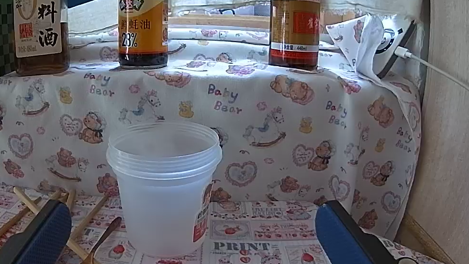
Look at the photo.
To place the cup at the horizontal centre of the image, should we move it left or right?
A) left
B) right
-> B
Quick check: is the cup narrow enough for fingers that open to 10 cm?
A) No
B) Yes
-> B
